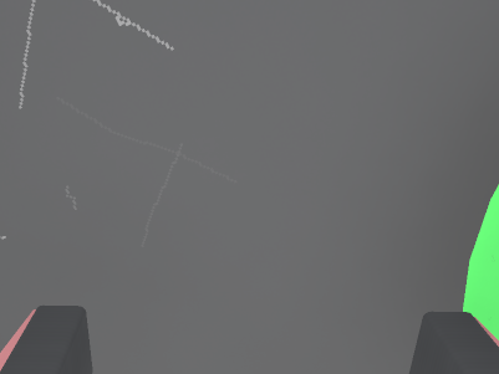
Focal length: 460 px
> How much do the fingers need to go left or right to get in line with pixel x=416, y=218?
Right: 4.4 cm
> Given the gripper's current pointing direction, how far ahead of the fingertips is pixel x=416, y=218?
2.5 cm
